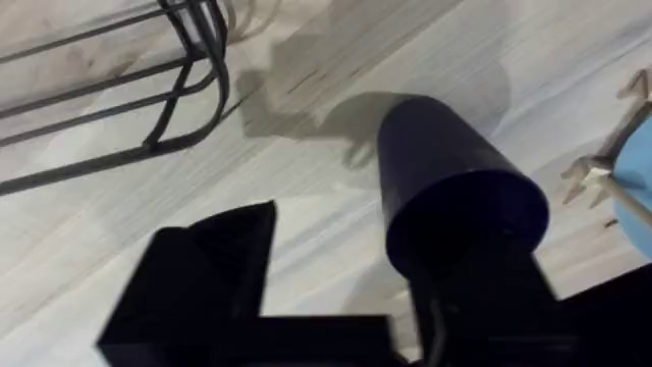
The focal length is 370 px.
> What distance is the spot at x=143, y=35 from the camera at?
21.4 centimeters.
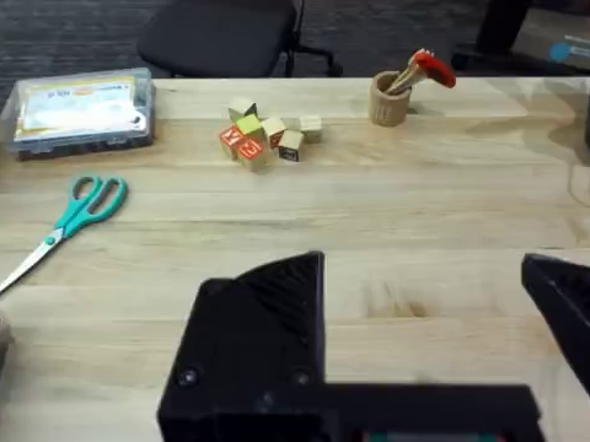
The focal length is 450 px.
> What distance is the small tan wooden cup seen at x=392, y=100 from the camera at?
63.3 centimeters.
